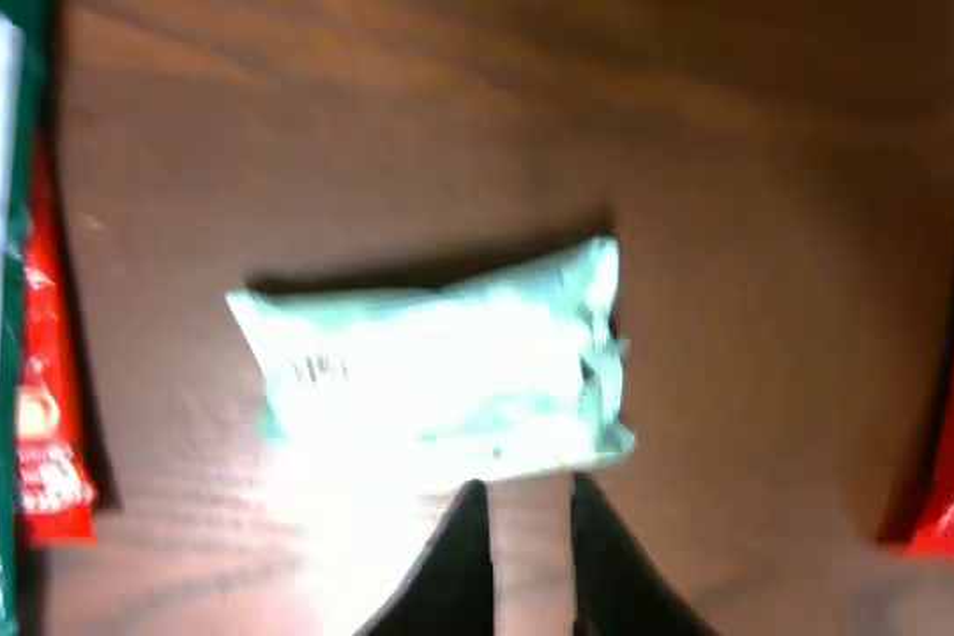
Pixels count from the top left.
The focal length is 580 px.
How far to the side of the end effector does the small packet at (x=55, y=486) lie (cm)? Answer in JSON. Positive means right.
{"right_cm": -16.3}
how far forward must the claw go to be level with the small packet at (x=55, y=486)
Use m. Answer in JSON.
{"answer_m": 0.084}
